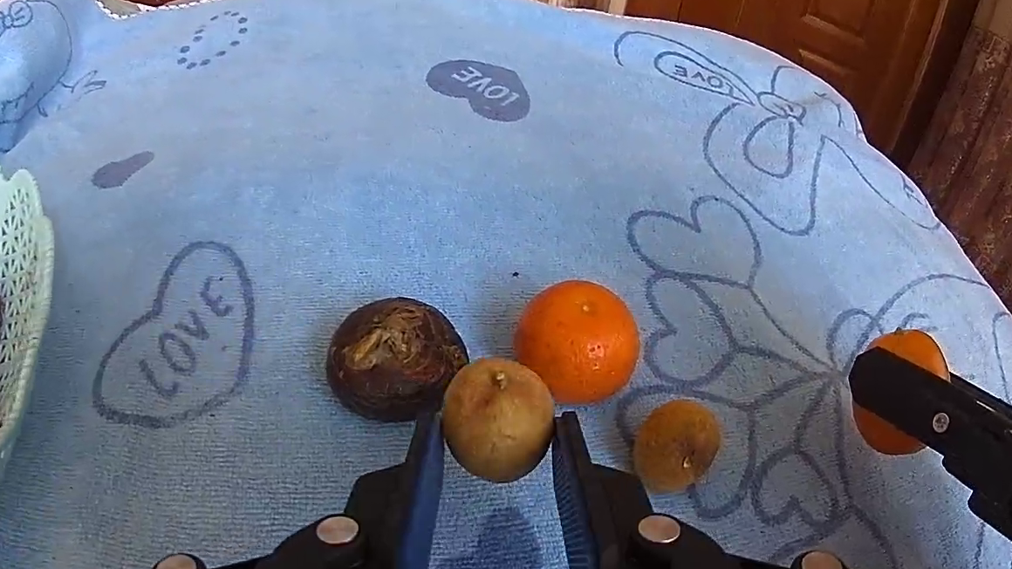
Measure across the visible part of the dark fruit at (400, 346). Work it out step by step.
True size ≈ 3.9 cm
Opposite edges: (356, 413), (428, 305)
Apparent size = √((428 - 356)² + (413 - 305)²) = 130 px
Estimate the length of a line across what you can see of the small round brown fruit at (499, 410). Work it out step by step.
True size ≈ 2.7 cm
Opposite edges: (476, 476), (517, 362)
Apparent size = √((517 - 476)² + (476 - 362)²) = 121 px
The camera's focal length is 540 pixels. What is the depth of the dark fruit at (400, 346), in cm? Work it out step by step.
Distance = focal length × true size / apparent size = 540 × 3.9 / 130 = 16.2 cm
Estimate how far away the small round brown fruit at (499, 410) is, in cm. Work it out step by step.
Distance = focal length × true size / apparent size = 540 × 2.7 / 121 = 12.0 cm
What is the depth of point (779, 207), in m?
0.268
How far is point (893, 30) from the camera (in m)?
0.903
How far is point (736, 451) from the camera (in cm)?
16.2
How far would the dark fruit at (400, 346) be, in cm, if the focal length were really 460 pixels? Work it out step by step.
Distance = focal length × true size / apparent size = 460 × 3.9 / 130 = 13.8 cm
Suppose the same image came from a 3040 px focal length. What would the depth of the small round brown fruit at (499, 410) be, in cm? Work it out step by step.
Distance = focal length × true size / apparent size = 3040 × 2.7 / 121 = 67.8 cm
